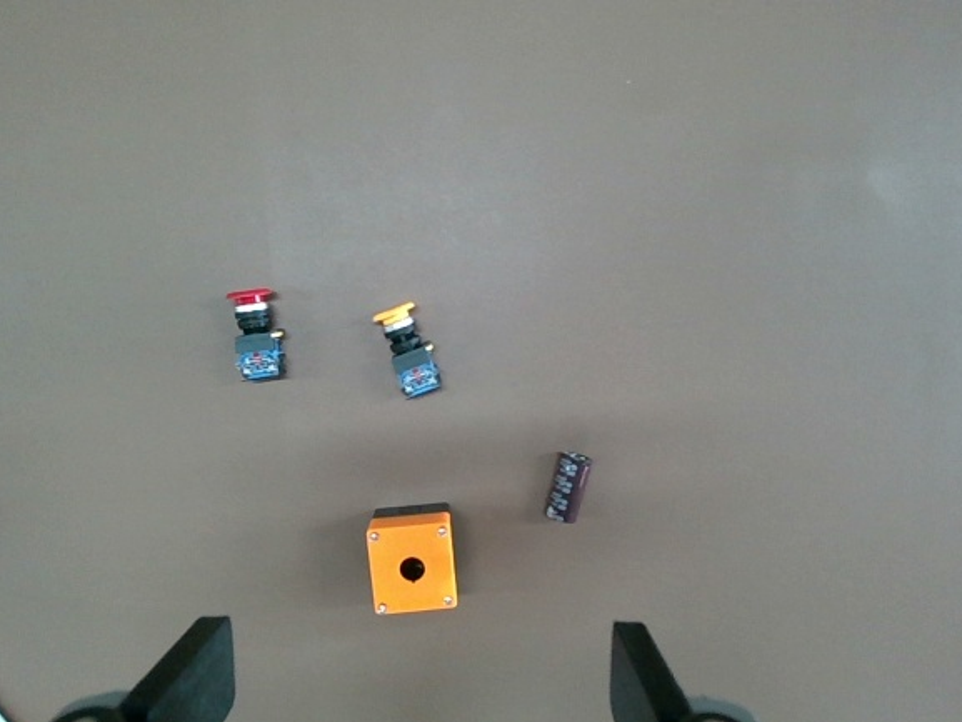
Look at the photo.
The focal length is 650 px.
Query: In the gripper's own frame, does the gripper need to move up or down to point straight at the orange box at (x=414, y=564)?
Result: Down
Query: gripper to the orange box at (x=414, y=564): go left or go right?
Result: Left
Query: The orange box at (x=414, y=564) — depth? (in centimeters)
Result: Approximately 57.0cm
